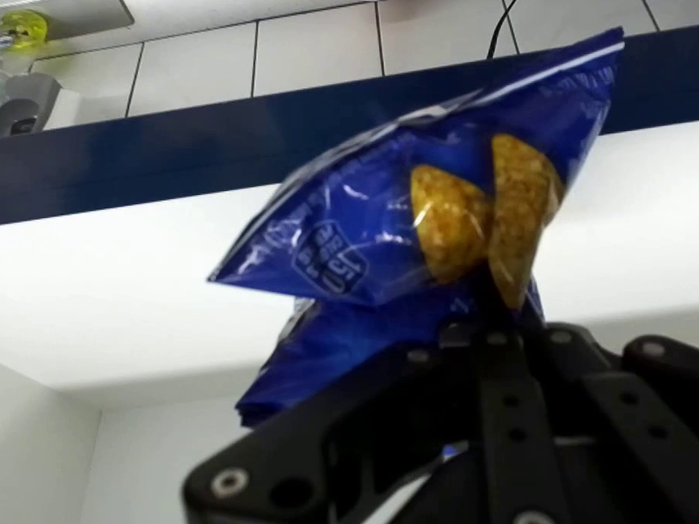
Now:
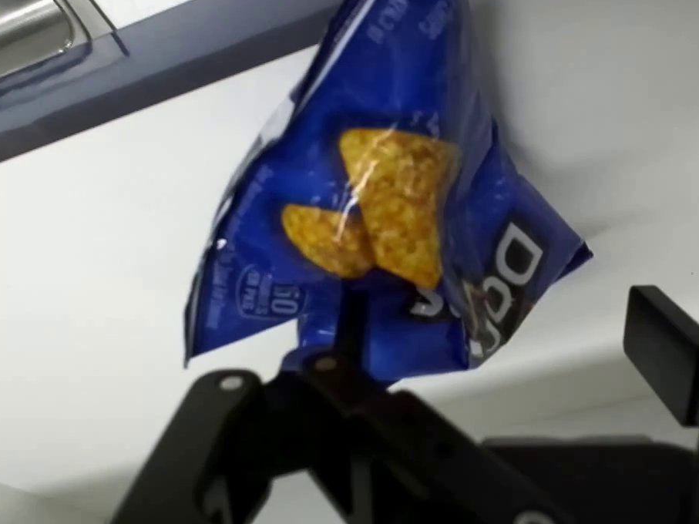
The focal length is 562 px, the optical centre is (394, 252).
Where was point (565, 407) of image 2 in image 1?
hidden
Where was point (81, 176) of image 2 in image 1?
[197, 214]
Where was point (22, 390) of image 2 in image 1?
[91, 321]
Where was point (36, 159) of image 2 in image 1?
[174, 204]
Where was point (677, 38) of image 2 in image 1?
hidden
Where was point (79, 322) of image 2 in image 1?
[154, 285]
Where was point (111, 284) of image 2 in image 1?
[186, 267]
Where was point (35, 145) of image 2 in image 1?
[176, 196]
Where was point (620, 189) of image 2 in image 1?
hidden
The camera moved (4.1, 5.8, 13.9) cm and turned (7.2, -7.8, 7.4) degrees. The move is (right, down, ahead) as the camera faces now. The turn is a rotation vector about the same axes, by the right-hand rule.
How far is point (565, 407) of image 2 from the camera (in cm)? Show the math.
Match in image 1: hidden, so can't triangulate
Estimated depth: about 38.3 cm
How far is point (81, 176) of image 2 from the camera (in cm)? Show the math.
Match in image 1: (197, 214)
Lens distortion: small
With the camera's turn undone = (197, 214) rotated by (-7.2, 7.8, -7.4) degrees = (280, 305)
Disparity in x = 280 - 81 = 199 px
Pixels from centre = 280 - 394 = -114 px
Depth = (focal length * move right - pixels from centre * move ahead) / disparity = (562 * 4.1 - (-114) * 13.9) / 199 = (2304.2 - (-1584.6)) / 199 = 3888.8 / 199 = 19.5 cm
